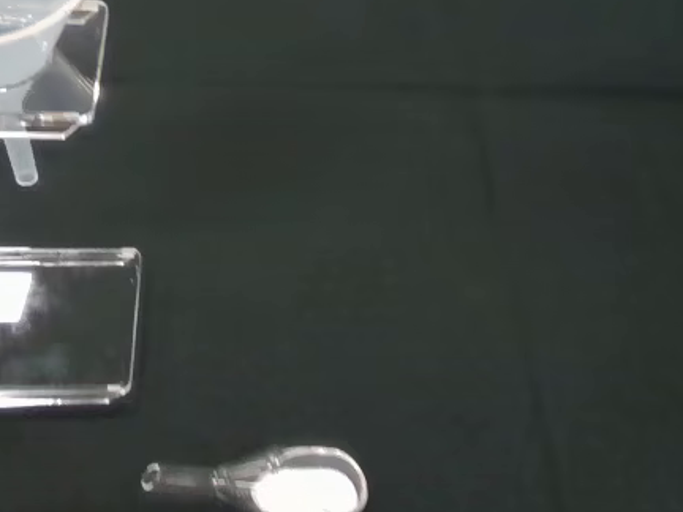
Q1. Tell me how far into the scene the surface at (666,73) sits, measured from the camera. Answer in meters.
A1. 0.710 m

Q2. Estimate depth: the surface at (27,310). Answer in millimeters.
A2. 526 mm

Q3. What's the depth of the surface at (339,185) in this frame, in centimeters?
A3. 61.0 cm

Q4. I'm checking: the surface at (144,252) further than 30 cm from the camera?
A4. yes

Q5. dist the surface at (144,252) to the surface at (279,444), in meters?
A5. 0.147 m

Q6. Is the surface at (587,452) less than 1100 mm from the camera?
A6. yes

